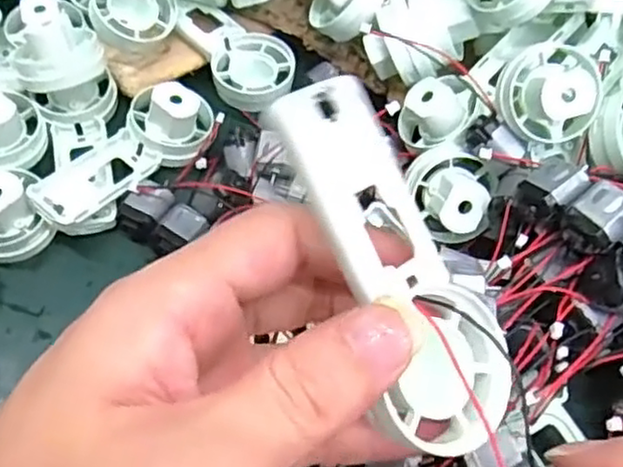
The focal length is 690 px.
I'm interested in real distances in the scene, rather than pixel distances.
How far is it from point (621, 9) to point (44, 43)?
0.244 meters

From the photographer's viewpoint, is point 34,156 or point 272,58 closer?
point 34,156

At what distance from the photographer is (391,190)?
0.549ft

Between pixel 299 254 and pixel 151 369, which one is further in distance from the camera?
pixel 299 254

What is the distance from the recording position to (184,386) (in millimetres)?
150

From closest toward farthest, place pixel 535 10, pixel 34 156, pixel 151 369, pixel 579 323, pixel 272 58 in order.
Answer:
1. pixel 151 369
2. pixel 579 323
3. pixel 535 10
4. pixel 34 156
5. pixel 272 58

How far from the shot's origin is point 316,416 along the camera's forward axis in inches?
5.59

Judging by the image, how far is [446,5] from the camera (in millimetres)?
302

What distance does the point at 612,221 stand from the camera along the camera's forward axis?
23.2cm

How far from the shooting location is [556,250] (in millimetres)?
251

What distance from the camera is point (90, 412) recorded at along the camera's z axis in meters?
0.137

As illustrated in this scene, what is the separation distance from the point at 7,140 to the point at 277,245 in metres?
0.195

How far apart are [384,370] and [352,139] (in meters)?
0.054

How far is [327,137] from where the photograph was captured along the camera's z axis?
161mm

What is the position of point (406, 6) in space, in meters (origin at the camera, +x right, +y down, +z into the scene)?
(0.042, -0.101, 0.307)

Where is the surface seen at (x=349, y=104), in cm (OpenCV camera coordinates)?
(0.9, -3.1, 16.5)

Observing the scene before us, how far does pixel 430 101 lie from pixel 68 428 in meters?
0.209

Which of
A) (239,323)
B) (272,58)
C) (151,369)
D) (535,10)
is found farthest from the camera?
(272,58)

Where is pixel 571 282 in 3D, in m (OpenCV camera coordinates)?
(0.093, 0.017, 0.248)

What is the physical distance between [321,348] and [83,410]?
4.9cm

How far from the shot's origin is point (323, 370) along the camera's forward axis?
14.5 centimetres

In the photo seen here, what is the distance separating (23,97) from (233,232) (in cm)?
19.8

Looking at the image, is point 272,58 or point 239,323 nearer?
point 239,323
